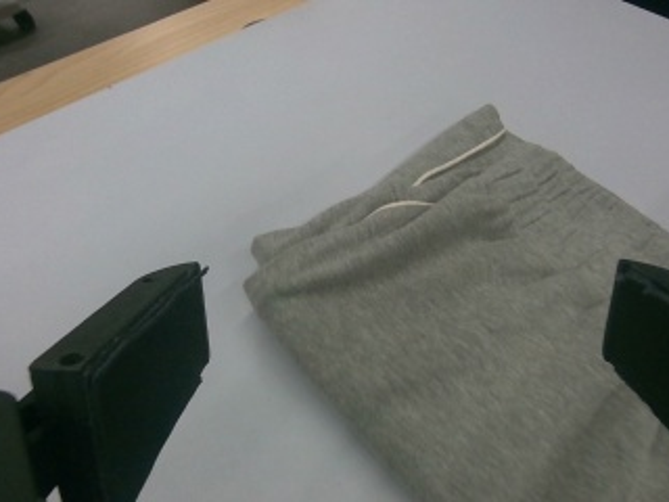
- The spot at (463, 316) is it farther from camera than the spot at (575, 78)? Return a boolean.
- False
- how far away is the spot at (488, 475) from the camera in this shot
- Roughly 17.6cm
- Which object, the spot at (233, 293) or the spot at (506, 36), has more distance to the camera?
- The spot at (506, 36)
- How far does the spot at (231, 287) lie from the point of view of this shot?
- Roughly 23.7cm
